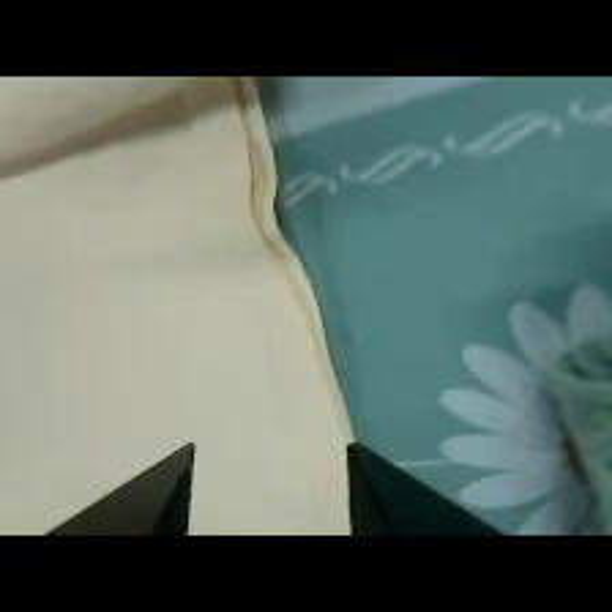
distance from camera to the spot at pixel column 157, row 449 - 30.0 centimeters
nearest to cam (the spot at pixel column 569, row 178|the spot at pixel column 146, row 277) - the spot at pixel column 569, row 178
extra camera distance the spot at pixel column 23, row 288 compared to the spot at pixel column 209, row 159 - 6.0 centimeters
